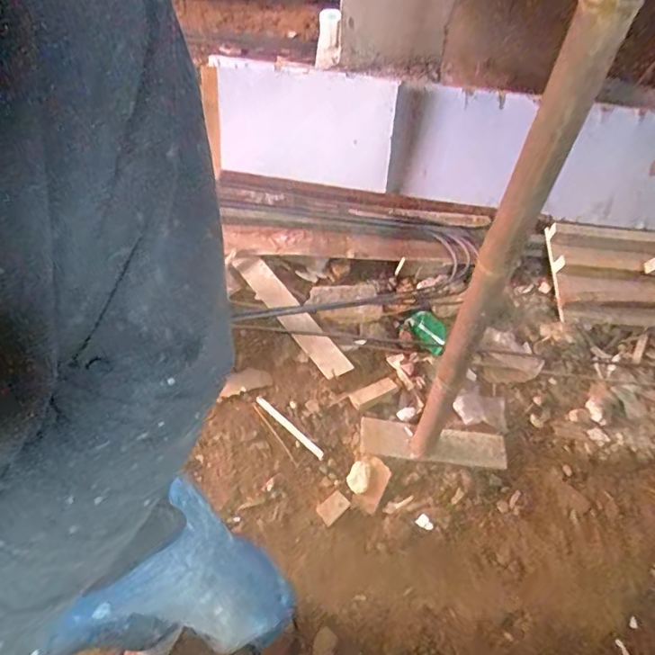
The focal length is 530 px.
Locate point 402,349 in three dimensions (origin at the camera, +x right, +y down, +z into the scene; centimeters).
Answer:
(23.0, 6.8, 161.2)

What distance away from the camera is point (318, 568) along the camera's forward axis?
1.224m

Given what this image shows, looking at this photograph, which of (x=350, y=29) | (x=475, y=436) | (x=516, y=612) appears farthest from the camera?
(x=350, y=29)

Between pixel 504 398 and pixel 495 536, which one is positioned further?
pixel 504 398

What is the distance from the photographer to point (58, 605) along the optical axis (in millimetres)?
310

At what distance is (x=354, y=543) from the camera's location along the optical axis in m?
1.256

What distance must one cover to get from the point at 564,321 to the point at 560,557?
725 mm

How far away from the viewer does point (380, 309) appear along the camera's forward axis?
1706mm

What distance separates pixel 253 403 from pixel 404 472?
1.469 ft

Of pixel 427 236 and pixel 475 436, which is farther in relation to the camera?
pixel 427 236

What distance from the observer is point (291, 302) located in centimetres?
164.7

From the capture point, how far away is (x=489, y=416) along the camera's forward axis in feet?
4.829

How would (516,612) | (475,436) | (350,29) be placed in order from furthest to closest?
(350,29) → (475,436) → (516,612)

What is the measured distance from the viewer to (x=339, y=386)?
4.888 ft

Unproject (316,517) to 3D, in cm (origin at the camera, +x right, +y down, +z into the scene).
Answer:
(-2.7, 46.4, 128.3)

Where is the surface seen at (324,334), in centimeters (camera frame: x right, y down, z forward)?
(-1.0, 2.1, 161.3)

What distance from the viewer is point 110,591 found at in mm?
497

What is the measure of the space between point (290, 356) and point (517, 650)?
910mm

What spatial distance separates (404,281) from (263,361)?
56.9 cm

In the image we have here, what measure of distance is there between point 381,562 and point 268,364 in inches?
24.32

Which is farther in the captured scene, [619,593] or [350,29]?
[350,29]

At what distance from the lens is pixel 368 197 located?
1.929 meters

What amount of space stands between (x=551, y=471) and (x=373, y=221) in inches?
38.69
